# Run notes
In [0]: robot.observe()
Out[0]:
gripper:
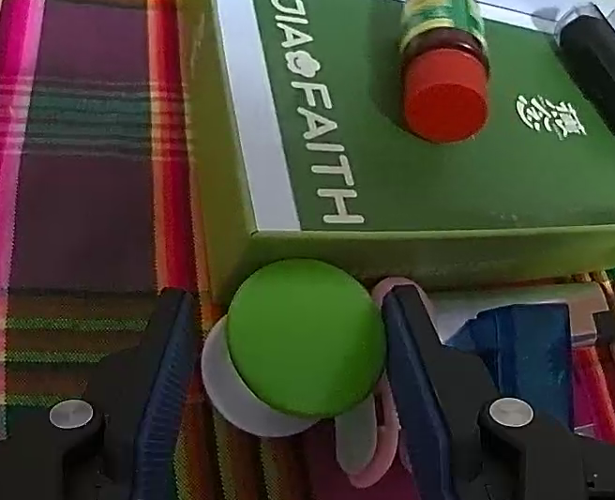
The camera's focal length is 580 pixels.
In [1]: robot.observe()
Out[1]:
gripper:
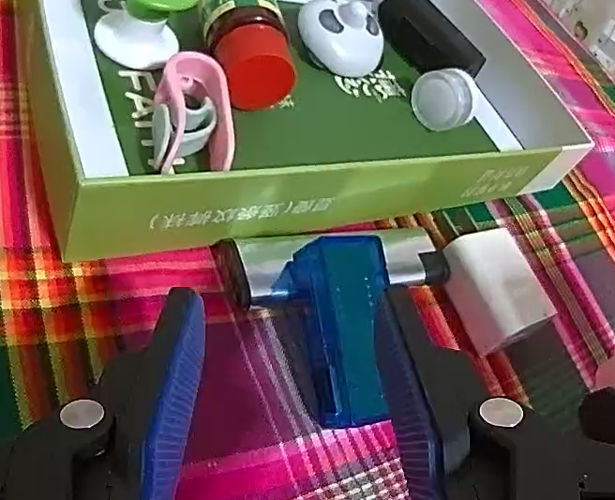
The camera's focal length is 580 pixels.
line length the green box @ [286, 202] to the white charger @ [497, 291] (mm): 79
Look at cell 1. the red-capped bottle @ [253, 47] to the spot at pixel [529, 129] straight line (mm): 167
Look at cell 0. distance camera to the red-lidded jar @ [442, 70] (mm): 170
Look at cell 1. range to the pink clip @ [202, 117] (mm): 180
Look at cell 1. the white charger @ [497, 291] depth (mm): 187
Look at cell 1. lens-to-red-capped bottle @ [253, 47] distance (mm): 187
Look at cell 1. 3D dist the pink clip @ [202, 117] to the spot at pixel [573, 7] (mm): 959
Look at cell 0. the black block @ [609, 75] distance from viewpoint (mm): 233
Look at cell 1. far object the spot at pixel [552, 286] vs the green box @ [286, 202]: spot at pixel [552, 286]
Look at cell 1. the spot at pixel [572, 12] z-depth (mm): 900
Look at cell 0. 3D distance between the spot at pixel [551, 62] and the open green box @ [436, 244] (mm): 171
